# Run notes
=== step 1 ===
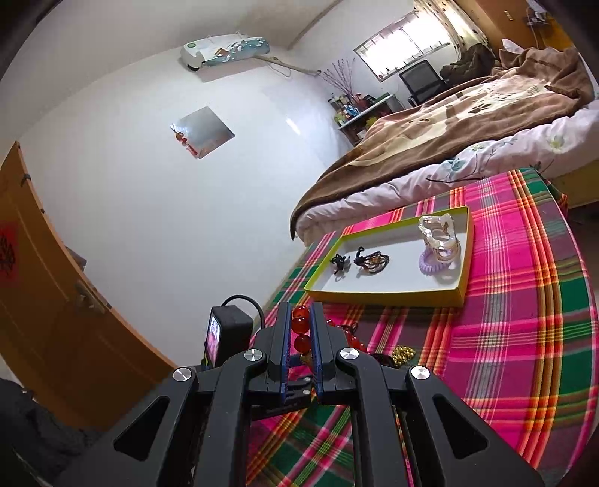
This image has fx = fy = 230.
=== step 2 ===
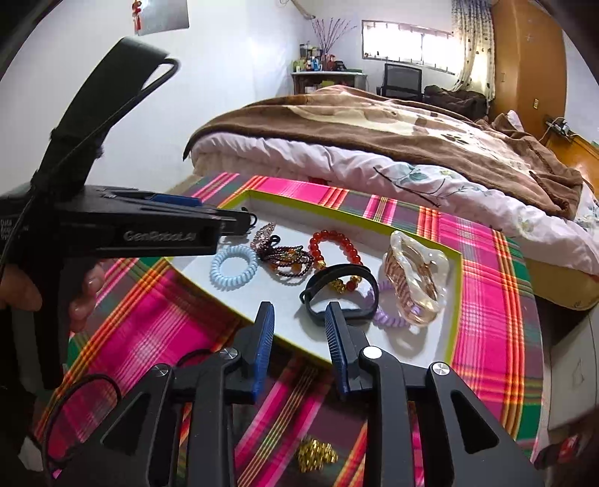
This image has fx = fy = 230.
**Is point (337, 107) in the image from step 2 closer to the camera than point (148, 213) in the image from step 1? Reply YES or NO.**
YES.

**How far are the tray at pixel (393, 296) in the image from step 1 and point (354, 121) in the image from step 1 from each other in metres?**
About 2.78 m.

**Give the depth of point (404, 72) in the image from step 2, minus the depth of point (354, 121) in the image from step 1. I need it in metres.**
-0.72 m.

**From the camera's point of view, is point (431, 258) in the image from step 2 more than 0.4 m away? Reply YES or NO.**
NO.

